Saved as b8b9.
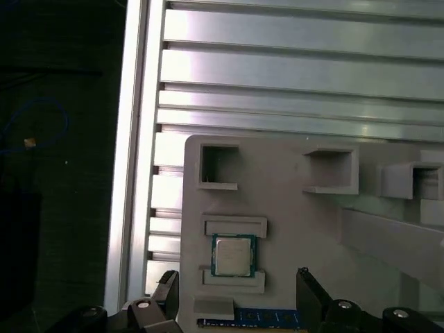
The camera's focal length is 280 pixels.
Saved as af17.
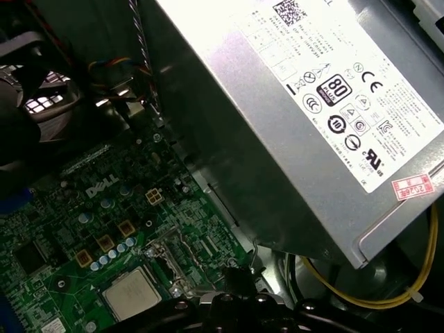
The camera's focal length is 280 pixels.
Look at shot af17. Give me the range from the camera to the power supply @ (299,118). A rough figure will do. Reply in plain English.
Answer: 9 cm or so.
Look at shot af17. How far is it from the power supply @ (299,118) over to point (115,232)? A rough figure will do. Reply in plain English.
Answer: Best guess: 17 cm.
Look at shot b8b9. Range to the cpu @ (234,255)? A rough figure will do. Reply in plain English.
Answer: About 23 cm from the camera.
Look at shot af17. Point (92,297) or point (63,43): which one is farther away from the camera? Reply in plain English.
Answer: That would be point (92,297).
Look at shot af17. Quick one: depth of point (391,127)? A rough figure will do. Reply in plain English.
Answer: The camera is 10 cm from point (391,127).
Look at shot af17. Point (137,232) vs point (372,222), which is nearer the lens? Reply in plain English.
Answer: Point (372,222) is the nearer one.
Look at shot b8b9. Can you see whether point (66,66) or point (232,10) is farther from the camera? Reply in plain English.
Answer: Point (66,66) is the farther one.
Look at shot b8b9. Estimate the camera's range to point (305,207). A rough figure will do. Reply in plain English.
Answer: The camera is 25 cm from point (305,207).
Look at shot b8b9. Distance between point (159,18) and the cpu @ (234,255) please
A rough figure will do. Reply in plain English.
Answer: I'd say 23 cm.
